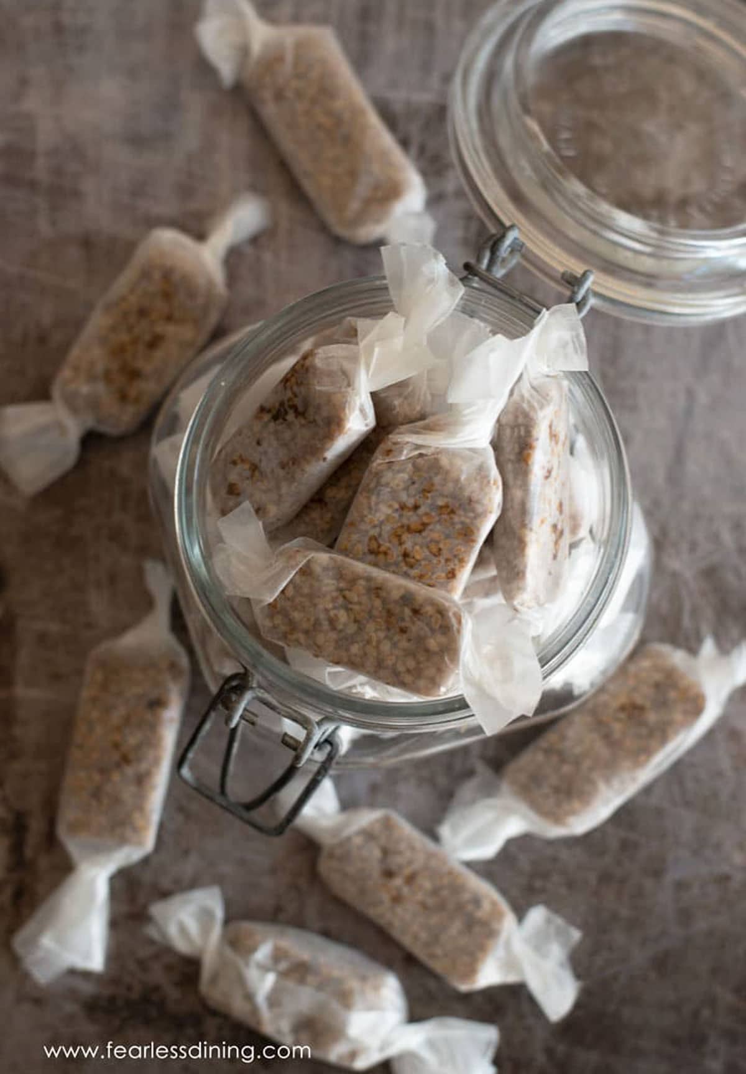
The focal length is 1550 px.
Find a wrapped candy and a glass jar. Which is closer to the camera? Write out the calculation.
Wrapped candy: pixel (110, 783), depth ≈ 42.7 cm
Glass jar: pixel (301, 696), depth ≈ 32.3 cm
Depths: 32.3 < 42.7
Closer: glass jar
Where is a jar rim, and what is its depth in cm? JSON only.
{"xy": [197, 514], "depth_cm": 34.1}
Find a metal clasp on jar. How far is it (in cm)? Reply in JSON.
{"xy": [234, 722], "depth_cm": 34.2}
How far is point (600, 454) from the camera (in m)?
0.357
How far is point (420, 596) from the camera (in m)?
0.314
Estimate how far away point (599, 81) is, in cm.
45.8
